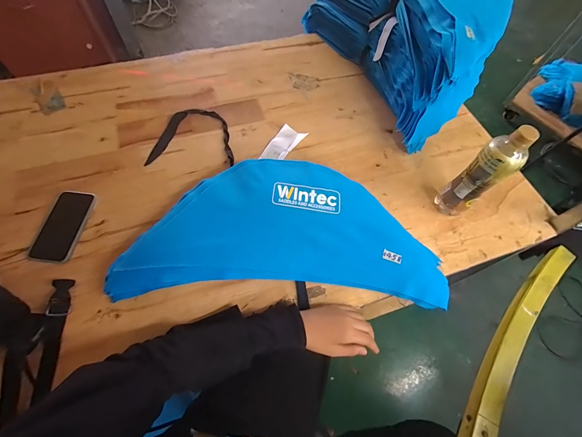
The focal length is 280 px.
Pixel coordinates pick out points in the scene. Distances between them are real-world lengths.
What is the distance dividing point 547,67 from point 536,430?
218.6 centimetres

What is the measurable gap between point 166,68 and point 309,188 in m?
0.546

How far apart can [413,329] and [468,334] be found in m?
0.223

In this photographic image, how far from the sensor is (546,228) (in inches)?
23.74

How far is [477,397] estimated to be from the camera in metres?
0.565

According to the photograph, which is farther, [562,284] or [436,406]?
[562,284]

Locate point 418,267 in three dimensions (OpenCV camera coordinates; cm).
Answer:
(22.6, 8.8, 50.0)

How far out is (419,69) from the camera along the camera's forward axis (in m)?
0.570

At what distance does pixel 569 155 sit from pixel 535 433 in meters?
1.426

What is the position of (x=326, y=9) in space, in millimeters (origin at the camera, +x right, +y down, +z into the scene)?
(103, -600, 813)

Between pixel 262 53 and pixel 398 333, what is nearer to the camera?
pixel 262 53

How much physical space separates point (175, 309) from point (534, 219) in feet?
2.467

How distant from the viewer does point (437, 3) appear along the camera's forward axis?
1.764 ft

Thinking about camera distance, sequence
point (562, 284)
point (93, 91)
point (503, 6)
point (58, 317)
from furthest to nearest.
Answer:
point (562, 284), point (93, 91), point (503, 6), point (58, 317)

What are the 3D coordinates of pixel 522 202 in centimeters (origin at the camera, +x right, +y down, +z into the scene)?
(51.8, -3.7, 63.2)

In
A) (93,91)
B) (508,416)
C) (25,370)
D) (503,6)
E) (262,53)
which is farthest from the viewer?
(508,416)

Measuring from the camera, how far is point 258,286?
51.1 centimetres

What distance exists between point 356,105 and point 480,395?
27.65 inches

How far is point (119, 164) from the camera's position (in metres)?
0.615

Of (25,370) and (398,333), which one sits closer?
(25,370)

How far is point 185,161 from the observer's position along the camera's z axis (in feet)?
2.067

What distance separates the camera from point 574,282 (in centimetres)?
144.4

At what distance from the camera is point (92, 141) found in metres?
0.697
